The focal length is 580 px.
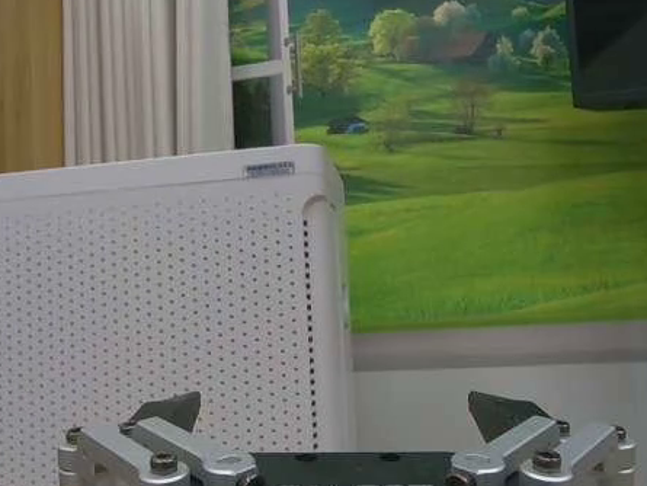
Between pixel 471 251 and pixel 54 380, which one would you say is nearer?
pixel 54 380

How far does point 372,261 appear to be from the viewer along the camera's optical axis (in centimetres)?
125.9

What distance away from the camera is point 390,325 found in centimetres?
124.1

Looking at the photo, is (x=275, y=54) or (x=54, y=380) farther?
(x=275, y=54)

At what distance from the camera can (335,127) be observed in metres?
1.299

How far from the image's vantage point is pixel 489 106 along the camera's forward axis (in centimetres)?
124.8

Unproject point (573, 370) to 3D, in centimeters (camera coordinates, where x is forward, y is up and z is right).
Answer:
(117.4, -26.3, 51.4)

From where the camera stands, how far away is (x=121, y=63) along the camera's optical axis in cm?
123.4

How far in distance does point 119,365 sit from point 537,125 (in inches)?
37.65

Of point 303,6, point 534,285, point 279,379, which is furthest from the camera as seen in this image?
point 303,6

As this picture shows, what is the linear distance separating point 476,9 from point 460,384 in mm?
809

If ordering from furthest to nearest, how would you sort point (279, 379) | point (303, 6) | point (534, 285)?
point (303, 6), point (534, 285), point (279, 379)

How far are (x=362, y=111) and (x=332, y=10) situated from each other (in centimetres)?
24.5

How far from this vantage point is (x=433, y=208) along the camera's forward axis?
1.248 metres

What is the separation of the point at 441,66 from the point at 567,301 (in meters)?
0.570

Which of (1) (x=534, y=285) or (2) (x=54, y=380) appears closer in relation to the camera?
(2) (x=54, y=380)

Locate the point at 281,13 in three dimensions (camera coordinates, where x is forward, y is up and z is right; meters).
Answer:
(1.343, 0.528, -0.098)

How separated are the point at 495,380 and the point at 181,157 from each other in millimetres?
800

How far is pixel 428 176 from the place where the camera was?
1256 mm

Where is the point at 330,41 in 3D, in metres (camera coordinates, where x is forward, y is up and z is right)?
(1.317, 0.454, 0.016)

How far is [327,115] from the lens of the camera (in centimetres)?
130.4

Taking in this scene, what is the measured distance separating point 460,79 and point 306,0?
39.8 centimetres

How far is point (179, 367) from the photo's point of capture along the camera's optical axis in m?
0.762
